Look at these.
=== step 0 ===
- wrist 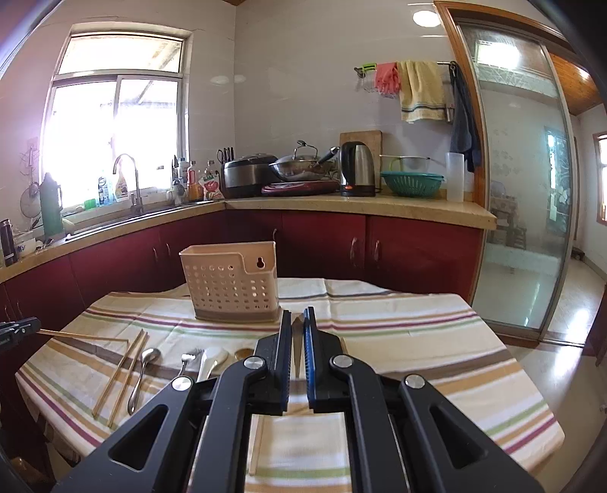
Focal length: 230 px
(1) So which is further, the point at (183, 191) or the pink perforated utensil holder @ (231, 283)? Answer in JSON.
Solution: {"value": "point at (183, 191)"}
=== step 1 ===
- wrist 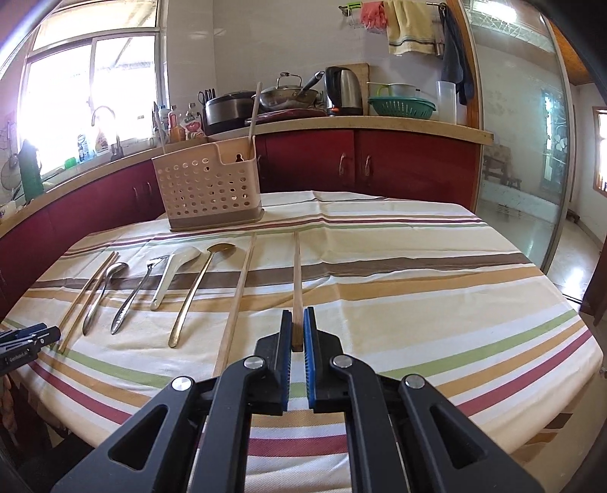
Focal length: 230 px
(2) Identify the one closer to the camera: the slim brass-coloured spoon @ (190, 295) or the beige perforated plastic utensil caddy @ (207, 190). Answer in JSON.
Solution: {"value": "slim brass-coloured spoon"}
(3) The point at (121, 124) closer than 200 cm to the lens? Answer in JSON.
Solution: {"value": true}
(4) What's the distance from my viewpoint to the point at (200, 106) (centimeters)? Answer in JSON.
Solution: {"value_cm": 112.3}
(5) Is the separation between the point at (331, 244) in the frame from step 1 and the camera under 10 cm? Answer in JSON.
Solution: {"value": false}
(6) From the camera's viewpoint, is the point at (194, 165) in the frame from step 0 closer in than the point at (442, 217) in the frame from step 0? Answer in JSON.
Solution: {"value": false}
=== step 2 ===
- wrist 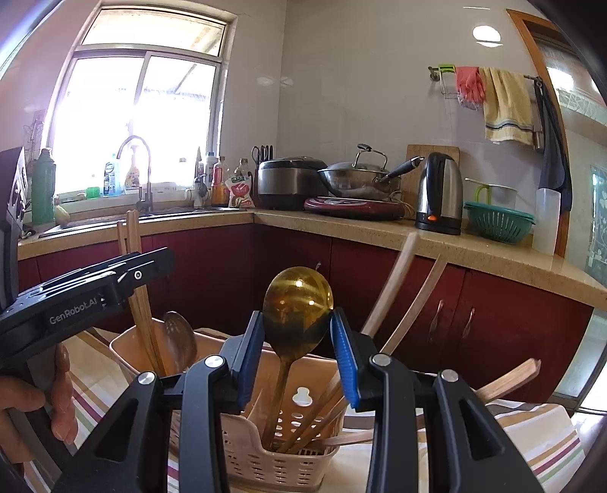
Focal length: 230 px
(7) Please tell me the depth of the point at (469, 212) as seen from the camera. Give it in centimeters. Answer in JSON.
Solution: {"value_cm": 58.9}
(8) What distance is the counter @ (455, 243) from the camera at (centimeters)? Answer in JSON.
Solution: {"value_cm": 41.1}
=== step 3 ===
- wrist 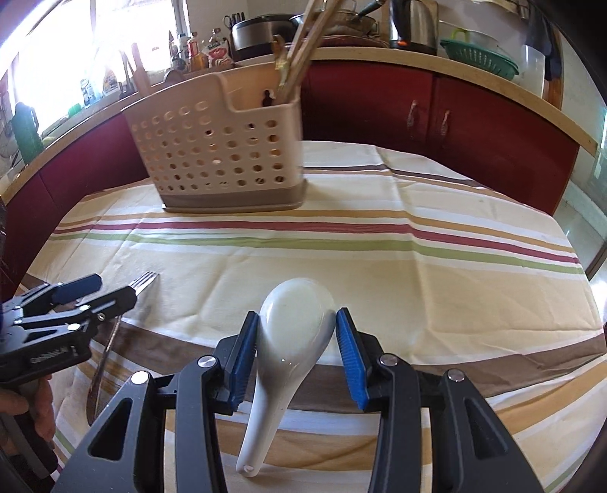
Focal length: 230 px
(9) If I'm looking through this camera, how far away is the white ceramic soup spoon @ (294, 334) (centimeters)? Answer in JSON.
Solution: {"value_cm": 10.7}
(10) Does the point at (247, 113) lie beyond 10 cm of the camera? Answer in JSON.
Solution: {"value": true}
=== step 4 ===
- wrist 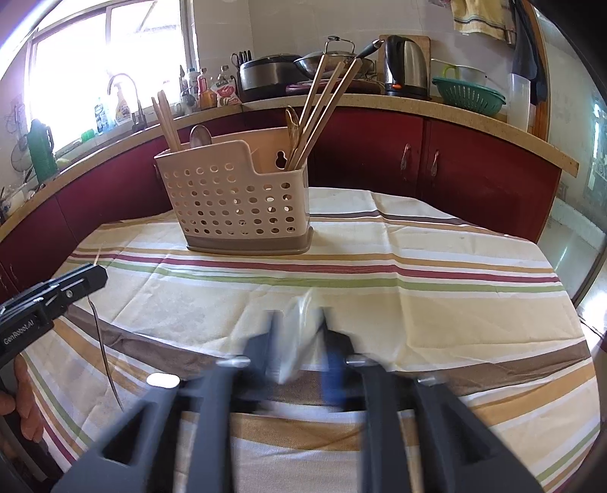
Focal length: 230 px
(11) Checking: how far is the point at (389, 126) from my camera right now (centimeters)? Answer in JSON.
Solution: {"value_cm": 48.0}
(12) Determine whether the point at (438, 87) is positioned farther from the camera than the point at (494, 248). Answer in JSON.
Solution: {"value": true}
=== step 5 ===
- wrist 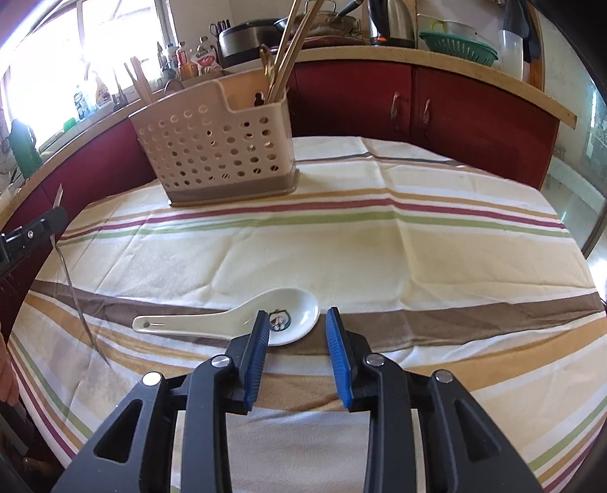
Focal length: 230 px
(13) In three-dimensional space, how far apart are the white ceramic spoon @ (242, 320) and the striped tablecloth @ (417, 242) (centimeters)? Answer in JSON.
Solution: {"value_cm": 15.6}
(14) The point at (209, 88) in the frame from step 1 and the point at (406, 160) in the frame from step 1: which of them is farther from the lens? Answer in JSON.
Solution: {"value": "point at (209, 88) in the frame from step 1"}
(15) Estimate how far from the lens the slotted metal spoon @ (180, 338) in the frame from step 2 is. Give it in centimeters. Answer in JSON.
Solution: {"value_cm": 16.1}
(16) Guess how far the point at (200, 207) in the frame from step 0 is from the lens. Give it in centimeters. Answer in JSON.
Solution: {"value_cm": 97.7}
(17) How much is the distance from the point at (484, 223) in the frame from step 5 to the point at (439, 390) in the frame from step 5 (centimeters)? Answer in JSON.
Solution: {"value_cm": 21.8}
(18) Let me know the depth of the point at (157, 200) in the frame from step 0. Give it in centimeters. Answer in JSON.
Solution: {"value_cm": 128.7}
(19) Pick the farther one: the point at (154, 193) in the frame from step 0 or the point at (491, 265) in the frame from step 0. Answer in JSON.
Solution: {"value": "point at (154, 193) in the frame from step 0"}
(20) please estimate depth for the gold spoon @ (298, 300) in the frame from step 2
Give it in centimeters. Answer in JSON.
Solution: {"value_cm": 11.1}
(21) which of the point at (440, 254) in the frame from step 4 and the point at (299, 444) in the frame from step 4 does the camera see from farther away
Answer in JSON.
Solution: {"value": "point at (440, 254) in the frame from step 4"}
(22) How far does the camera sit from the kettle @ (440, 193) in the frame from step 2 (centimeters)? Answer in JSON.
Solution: {"value_cm": 51.3}
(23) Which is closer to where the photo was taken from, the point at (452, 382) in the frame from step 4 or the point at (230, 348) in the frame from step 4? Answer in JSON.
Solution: {"value": "point at (452, 382) in the frame from step 4"}
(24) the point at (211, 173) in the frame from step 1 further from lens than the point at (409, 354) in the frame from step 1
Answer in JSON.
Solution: {"value": true}
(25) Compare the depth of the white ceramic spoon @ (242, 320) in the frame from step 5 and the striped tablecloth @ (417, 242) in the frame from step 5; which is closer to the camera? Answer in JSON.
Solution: {"value": "white ceramic spoon"}
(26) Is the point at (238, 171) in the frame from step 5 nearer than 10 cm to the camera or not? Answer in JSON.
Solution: {"value": false}
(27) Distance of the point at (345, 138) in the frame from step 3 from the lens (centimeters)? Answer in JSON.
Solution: {"value_cm": 58.5}
